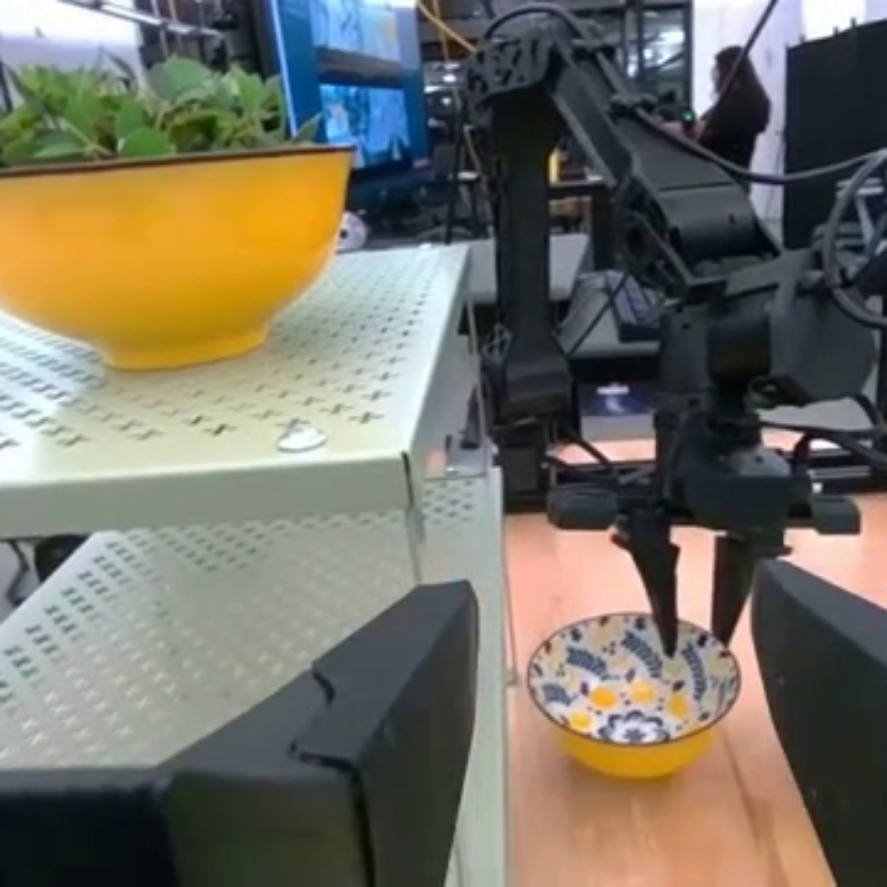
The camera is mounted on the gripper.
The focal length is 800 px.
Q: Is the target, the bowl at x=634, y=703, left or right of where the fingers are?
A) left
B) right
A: B)
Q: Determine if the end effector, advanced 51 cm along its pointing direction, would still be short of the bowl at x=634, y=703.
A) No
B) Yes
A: A)
